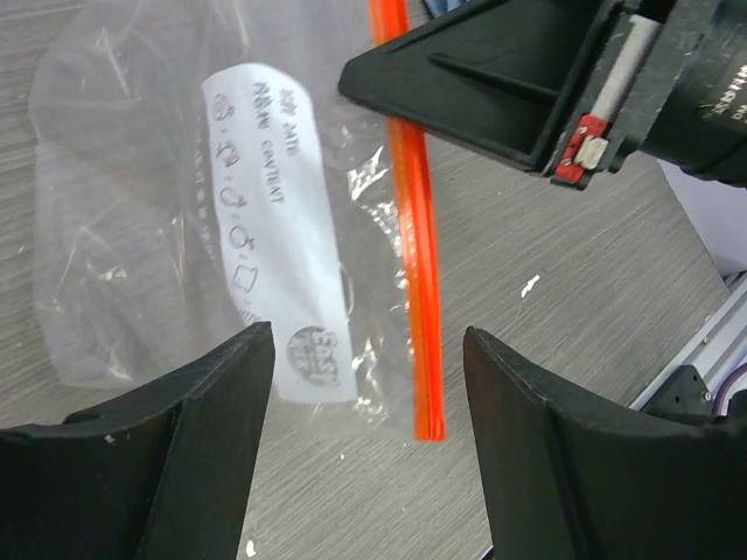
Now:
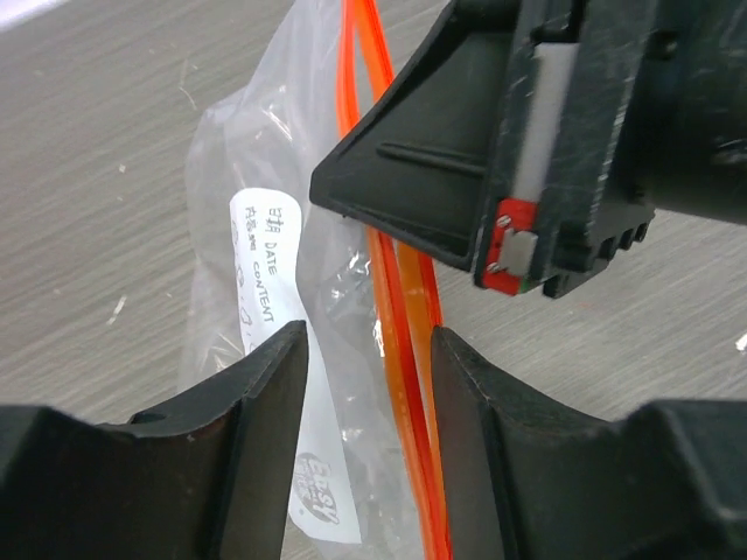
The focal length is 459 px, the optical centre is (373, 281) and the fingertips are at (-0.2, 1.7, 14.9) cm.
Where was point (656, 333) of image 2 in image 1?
[475, 284]
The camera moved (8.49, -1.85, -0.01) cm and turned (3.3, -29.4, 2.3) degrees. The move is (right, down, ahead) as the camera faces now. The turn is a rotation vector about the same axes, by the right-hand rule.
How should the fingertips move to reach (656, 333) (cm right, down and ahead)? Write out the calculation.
Match in image 1: (475, 284)
Lens distortion: small
With the camera's turn undone = (475, 284) rotated by (-3.3, 29.4, -2.3) degrees = (787, 305)
Shift in x = 787 - 656 = 131 px
Pixels from centre = 787 - 373 = 414 px
Depth = (focal length * move right - pixels from centre * move ahead) / shift = (459 * 8.49 - 414 * (-0.01)) / 131 = (3896.91 - (-4.14)) / 131 = 3901.05 / 131 = 29.8 cm
Right of the camera ≈ 18.6 cm
Down from the camera ≈ 3.4 cm
Offset = (right, down, depth) - fingertips = (18.6, 3.4, 29.8) - (-0.2, 1.7, 14.9) = (18.8, 1.7, 14.9) cm
If I closed now, would that point be between the fingertips? no
